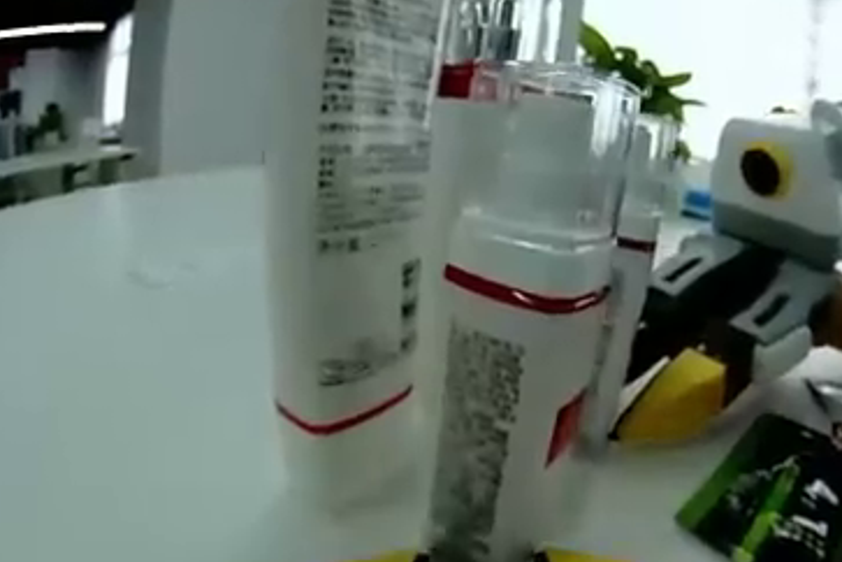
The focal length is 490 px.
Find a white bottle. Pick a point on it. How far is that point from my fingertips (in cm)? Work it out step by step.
Where the fingertips would meet: pixel (460, 519), depth ≈ 12.4 cm
White bottle: pixel (530, 247), depth ≈ 8.1 cm
Ahead = object depth - fingertip depth = 8.1 - 12.4 = -4.3 cm
Right of the fingertips ≈ 1.3 cm
Down from the fingertips ≈ -6.4 cm
Total distance = √(ahead² + right² + down²) = √((-4.3)² + 1.3² + (-6.4)²) = 7.8 cm
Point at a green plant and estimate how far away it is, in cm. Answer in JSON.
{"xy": [608, 56], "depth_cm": 89.4}
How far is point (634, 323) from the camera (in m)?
0.156
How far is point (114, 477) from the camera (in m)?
0.127
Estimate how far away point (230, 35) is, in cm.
212.6
